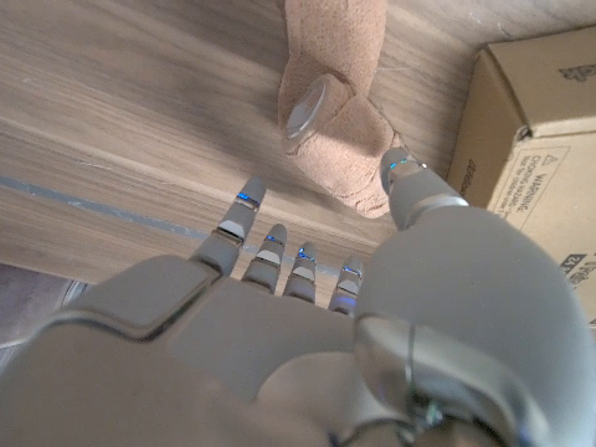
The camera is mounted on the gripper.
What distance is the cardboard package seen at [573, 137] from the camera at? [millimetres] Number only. 100
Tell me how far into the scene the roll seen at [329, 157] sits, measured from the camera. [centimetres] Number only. 13.9
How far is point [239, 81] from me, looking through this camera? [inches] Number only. 7.1
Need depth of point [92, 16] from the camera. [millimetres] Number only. 166
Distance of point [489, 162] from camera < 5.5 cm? nope
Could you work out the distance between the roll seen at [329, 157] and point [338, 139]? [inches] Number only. 0.4
